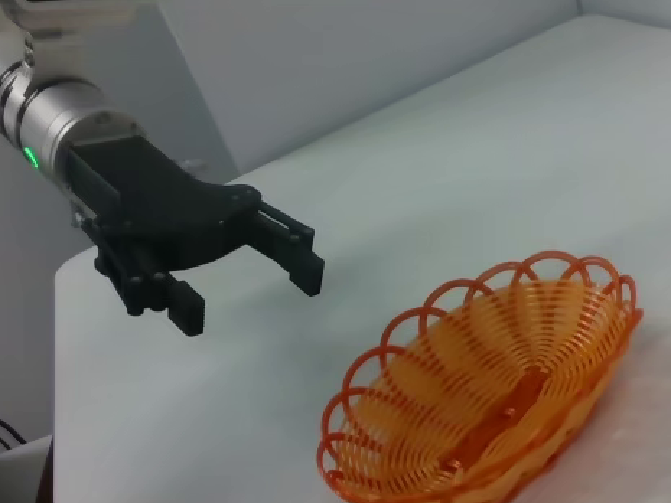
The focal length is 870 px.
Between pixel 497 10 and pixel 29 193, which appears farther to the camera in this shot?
pixel 29 193

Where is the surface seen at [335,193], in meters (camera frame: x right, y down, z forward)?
(0.000, -0.050, 0.757)

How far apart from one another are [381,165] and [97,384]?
0.307 metres

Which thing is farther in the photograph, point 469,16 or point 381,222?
point 469,16

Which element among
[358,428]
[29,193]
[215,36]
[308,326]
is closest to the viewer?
[358,428]

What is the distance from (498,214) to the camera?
0.610m

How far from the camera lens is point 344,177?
0.784m

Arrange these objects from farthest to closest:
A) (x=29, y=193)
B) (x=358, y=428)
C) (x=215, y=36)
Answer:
(x=29, y=193), (x=215, y=36), (x=358, y=428)

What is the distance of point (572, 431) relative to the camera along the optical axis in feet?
1.272

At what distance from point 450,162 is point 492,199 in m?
0.096

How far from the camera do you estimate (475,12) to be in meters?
0.900

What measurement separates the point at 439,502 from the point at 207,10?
1.979 feet

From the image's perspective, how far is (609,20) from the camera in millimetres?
870

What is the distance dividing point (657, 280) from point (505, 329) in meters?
0.090

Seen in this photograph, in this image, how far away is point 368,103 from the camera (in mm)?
904

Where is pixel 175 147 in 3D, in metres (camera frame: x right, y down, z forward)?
(-0.199, -0.129, 1.110)

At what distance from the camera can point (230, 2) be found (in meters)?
0.832

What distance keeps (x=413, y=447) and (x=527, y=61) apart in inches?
21.37

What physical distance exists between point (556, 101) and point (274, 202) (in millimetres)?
262

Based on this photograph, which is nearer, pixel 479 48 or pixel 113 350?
pixel 113 350

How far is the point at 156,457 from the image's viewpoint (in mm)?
516

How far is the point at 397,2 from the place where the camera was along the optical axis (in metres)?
0.875

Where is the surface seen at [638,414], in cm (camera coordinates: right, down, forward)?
(13.9, 7.5, 39.3)
